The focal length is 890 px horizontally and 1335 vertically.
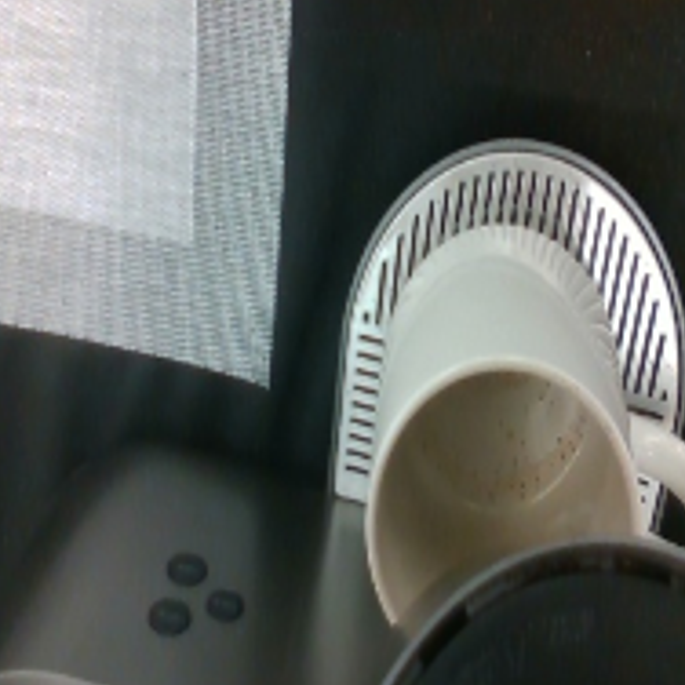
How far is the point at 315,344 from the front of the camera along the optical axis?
0.420 m

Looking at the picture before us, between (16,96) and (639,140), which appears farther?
(16,96)

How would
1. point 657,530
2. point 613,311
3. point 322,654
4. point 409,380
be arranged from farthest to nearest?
1. point 657,530
2. point 613,311
3. point 322,654
4. point 409,380

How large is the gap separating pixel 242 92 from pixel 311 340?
0.269 ft

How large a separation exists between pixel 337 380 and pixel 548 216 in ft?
0.363

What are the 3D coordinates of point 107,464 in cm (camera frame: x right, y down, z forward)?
(-11.0, 3.8, 42.6)

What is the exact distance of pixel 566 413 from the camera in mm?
380

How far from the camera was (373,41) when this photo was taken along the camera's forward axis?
15.01 inches

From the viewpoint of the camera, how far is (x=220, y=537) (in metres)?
0.388

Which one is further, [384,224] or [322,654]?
[384,224]

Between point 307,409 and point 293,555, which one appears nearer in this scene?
point 293,555

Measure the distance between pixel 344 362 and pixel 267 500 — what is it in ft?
0.184

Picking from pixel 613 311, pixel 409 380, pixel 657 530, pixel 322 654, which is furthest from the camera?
pixel 657 530

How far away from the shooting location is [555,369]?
0.292m

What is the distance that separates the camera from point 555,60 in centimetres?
37.2

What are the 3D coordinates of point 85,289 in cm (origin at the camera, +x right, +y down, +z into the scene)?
(-12.3, -1.7, 43.4)

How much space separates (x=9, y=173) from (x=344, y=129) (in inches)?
6.25

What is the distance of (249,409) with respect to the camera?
43.5cm

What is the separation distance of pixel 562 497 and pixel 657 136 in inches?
4.27

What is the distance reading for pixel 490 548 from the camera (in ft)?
1.253

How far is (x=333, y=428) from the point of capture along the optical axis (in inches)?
16.36

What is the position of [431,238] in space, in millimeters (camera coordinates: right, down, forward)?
(38, -29, 374)

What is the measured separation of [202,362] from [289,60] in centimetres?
10.8
